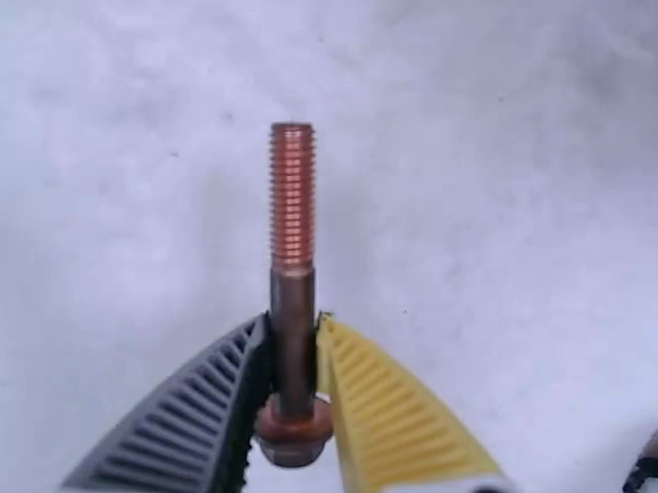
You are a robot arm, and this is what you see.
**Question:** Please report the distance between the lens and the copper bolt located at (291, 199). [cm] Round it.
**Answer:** 11 centimeters

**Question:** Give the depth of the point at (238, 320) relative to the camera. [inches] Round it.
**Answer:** 7 inches

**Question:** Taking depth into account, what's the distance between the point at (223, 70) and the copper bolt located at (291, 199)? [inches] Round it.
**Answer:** 2 inches

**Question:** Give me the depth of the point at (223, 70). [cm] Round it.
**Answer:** 14 centimeters

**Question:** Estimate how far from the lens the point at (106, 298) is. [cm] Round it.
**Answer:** 16 centimeters

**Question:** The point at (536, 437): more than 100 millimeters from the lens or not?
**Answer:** yes

